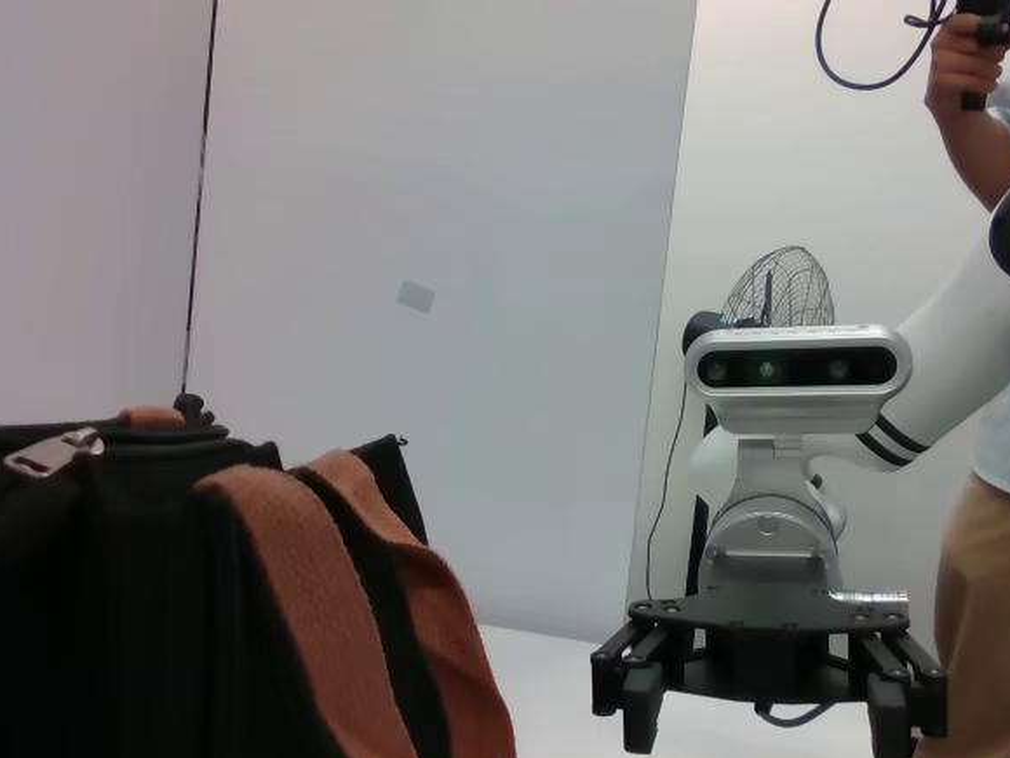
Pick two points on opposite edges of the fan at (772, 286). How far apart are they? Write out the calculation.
True size ≈ 23.6 cm
Opposite edges: (733, 288), (827, 285)
Size in pixels = √((827 − 733)² + (288 − 285)²) = 94 px
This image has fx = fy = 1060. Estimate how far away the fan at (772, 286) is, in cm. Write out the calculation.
Depth = focal length × true size / size in pixels = 1060 × 23.6 / 94 = 266.1 cm
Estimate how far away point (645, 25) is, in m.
0.861
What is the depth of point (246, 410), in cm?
93.7
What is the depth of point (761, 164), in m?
2.696
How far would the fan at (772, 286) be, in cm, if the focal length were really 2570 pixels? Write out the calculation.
Depth = focal length × true size / size in pixels = 2570 × 23.6 / 94 = 645.2 cm
